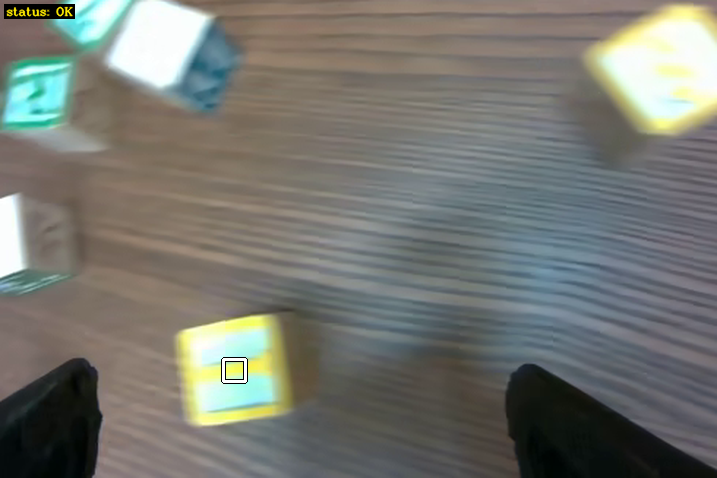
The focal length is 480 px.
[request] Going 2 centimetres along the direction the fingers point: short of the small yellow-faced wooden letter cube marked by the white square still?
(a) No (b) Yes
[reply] b
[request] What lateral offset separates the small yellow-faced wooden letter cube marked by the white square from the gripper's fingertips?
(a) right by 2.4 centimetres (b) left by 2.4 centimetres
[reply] b
